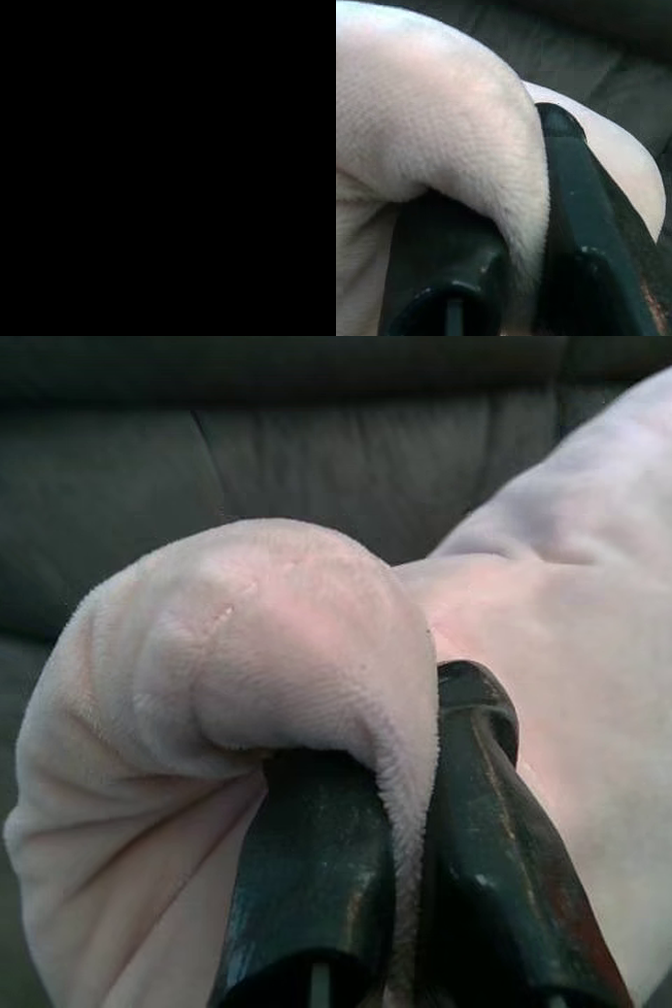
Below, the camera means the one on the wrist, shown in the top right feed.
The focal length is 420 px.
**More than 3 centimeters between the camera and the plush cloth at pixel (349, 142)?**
yes

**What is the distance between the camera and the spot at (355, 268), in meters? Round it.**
Estimated at 0.07 meters.

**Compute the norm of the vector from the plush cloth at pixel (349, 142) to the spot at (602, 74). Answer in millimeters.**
Around 437 millimeters, point to point.

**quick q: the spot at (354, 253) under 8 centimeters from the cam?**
yes

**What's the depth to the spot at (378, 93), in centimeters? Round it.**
6 centimeters, roughly.

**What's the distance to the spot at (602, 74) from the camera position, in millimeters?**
The spot at (602, 74) sits about 464 millimeters away.

